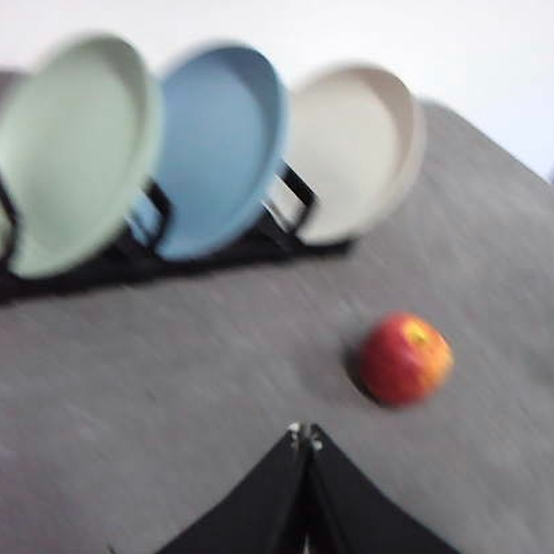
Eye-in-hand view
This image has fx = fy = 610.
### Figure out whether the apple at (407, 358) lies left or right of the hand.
right

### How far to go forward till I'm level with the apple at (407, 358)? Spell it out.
thirty-three centimetres

